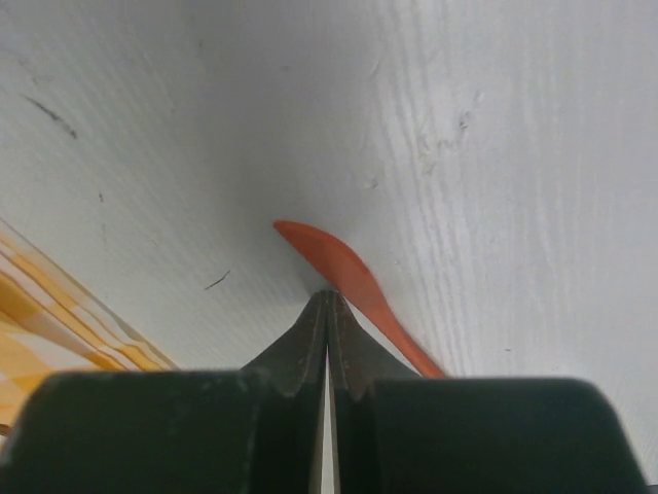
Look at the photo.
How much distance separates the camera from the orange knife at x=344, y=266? approximately 140 millimeters
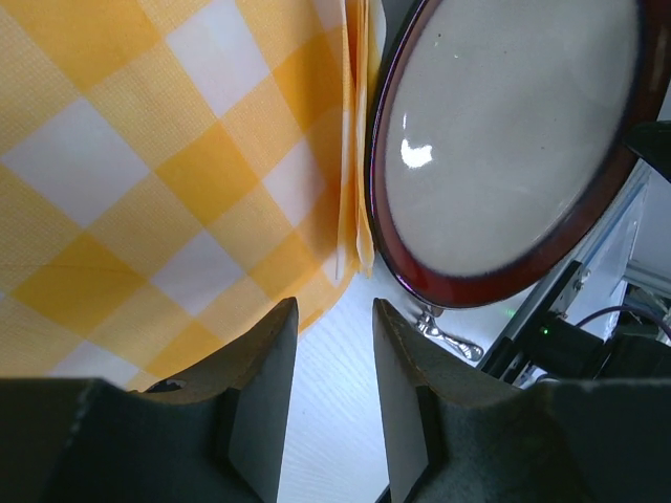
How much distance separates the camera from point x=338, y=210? approximately 176 millimeters
